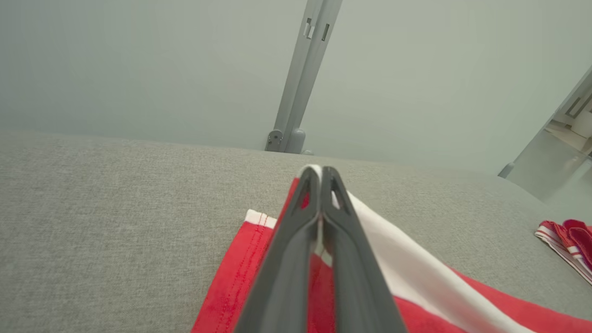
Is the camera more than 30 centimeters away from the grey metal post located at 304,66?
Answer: Yep
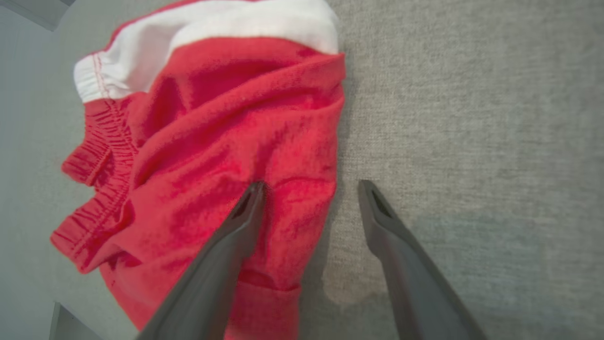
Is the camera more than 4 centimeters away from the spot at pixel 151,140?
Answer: Yep
